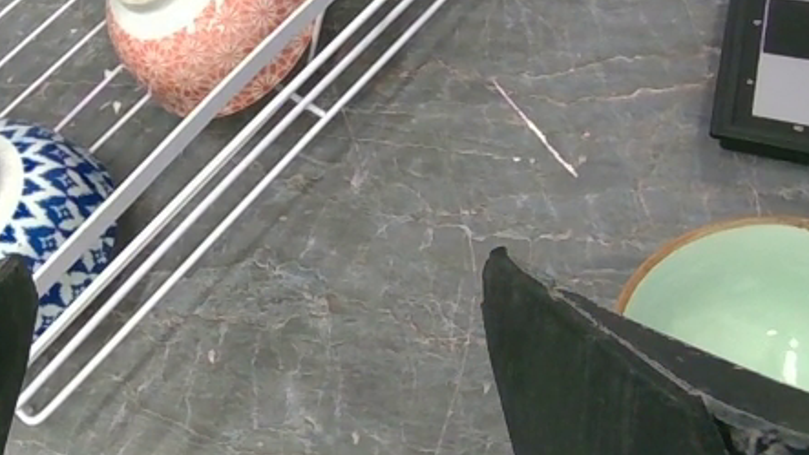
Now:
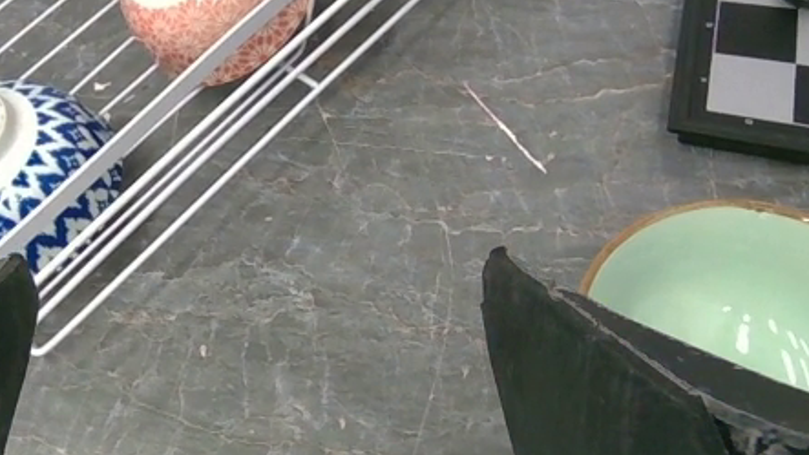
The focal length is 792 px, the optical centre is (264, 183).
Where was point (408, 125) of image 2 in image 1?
[431, 122]
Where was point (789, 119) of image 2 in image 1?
out of view
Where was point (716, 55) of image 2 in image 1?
[764, 55]
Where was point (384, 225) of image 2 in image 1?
[404, 228]
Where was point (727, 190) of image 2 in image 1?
[772, 201]
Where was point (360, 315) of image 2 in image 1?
[377, 323]
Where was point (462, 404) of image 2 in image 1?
[483, 422]
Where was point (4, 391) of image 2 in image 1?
on the gripper
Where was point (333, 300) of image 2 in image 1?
[348, 307]
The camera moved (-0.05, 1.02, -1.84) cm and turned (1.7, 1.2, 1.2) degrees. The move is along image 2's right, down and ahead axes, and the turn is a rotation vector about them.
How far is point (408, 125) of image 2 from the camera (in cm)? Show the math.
In image 1: (431, 122)
Lens distortion: small
With the camera's turn undone = (431, 122) rotated by (-1.7, -1.2, -1.2) degrees = (412, 143)
Disparity in y = 143 - 125 = 18 px
Pixels from centre = 143 - 183 = -40 px
Depth = (focal length * move down - pixels from centre * move ahead) / disparity = (792 * 1.02 - (-40) * (-1.84)) / 18 = (807.84 - 73.6) / 18 = 734.24 / 18 = 40.8 cm
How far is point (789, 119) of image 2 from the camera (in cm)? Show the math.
In image 1: out of view, so can't triangulate
Depth ≈ 35.5 cm
